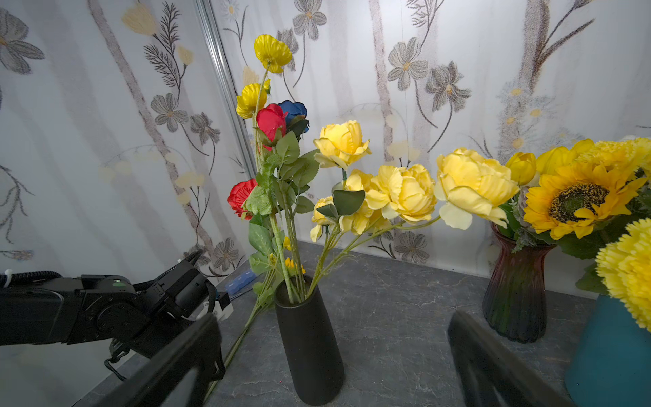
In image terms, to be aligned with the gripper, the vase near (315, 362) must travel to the right.
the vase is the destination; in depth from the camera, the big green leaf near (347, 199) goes farther
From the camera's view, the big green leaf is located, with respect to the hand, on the right.
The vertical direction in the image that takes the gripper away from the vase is up.
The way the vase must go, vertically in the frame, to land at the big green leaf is up.
